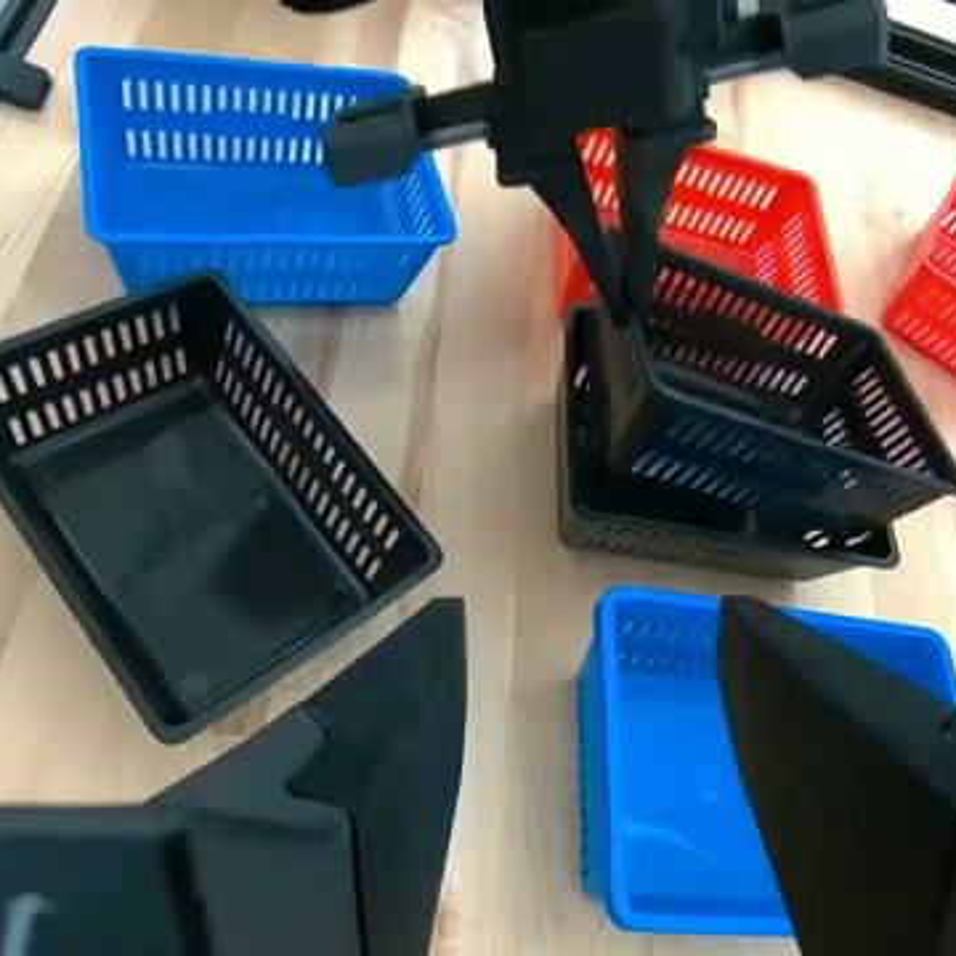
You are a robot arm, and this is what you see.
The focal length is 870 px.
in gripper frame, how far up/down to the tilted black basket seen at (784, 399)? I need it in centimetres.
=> You'd move 5.7cm down.
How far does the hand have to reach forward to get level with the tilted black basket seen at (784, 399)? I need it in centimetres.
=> Roughly 32.6cm.
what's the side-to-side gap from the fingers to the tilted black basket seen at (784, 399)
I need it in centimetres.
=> 12.4cm to the right or so.
